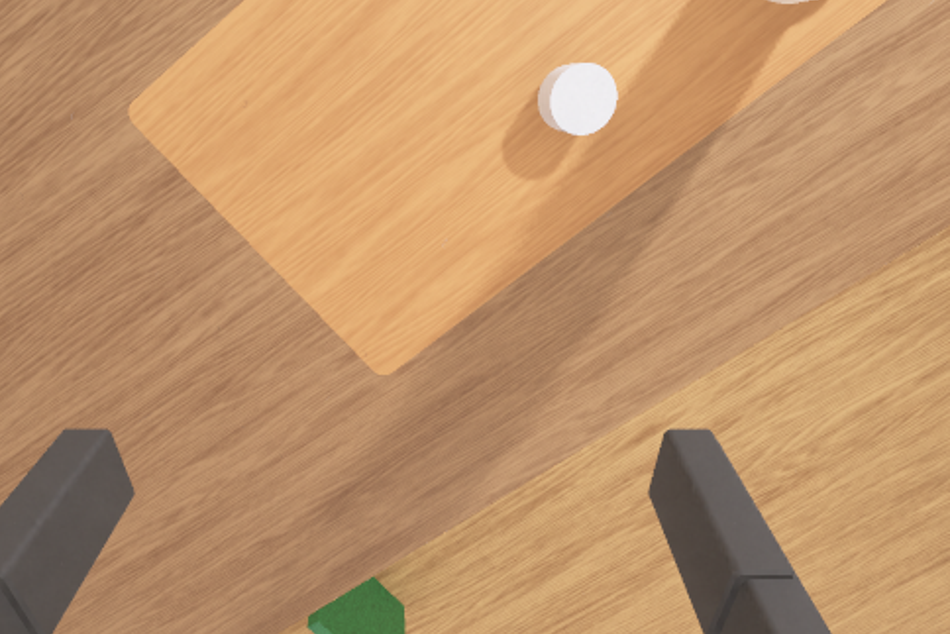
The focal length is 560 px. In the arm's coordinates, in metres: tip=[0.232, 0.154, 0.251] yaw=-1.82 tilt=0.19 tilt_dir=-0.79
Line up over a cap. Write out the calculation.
Cap: at (578, 99)
Where the gripper would land: (386, 196)
Error right in the image ~ 0.115 m
Error up in the image ~ 0.061 m
Image right, in the arm's axes = (cos(yaw), sin(yaw)) = (cos(-1.82), sin(-1.82)) = (-0.247, -0.969)
Image up, in the arm's axes = (-sin(yaw), cos(yaw)) = (0.969, -0.247)
Move = error right * image right + error up * image up = 0.115 * (-0.247, -0.969) + 0.061 * (0.969, -0.247) = (0.031, -0.127) m
New position = tip + move = (0.232, 0.154) + (0.031, -0.127) = (0.263, 0.027) m
Length of the move = sqrt(0.031**2 + (-0.127)**2) = 0.131 m
Lined up before the move (within 0.02 m)? 0.131 >= 0.02, so no
